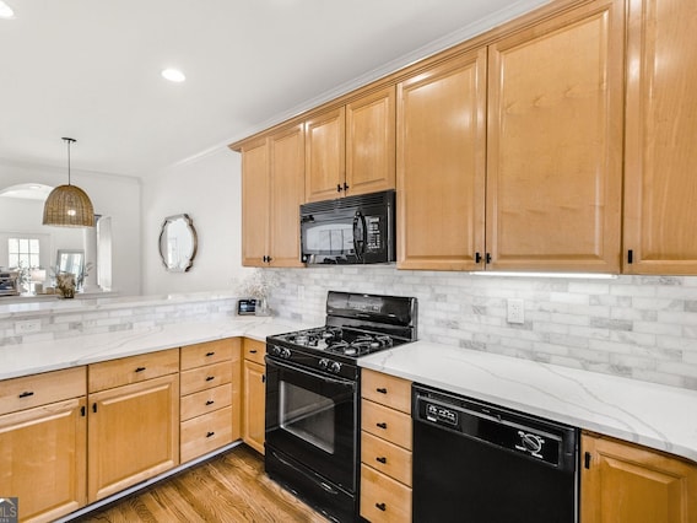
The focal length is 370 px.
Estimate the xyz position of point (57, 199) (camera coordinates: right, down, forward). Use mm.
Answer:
(-2868, -609, 3486)

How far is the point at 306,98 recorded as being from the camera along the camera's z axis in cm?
288

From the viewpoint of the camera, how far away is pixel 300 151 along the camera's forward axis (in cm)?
261

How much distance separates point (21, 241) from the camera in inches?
292

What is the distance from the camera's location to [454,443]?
1574 millimetres

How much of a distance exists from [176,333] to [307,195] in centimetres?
137

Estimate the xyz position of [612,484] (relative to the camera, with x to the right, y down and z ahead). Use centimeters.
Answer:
(86, 73, 123)

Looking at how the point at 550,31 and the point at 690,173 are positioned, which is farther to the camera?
the point at 550,31

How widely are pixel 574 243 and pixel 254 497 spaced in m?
2.25

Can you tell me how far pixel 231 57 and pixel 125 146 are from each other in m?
2.50

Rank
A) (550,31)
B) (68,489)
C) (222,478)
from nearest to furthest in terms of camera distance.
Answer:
(550,31)
(68,489)
(222,478)

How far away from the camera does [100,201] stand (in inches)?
203

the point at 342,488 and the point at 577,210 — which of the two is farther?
the point at 342,488

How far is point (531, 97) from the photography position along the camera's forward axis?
5.31ft

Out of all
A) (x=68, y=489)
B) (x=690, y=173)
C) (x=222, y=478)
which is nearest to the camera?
(x=690, y=173)

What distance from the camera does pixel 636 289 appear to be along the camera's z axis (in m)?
1.64

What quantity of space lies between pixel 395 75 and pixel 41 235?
8884mm

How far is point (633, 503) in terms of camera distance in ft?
3.92

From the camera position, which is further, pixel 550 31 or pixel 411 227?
pixel 411 227

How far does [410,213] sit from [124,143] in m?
3.47

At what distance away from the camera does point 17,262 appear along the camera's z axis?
7.30 metres

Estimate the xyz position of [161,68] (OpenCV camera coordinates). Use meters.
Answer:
(-1.23, -1.27, 2.36)

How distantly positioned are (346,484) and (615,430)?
1.31 meters
